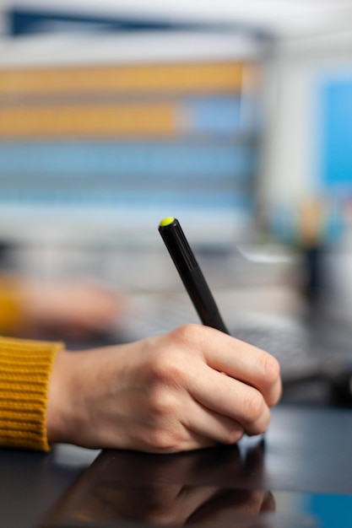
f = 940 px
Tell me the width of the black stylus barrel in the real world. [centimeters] Something like 1.1 cm.
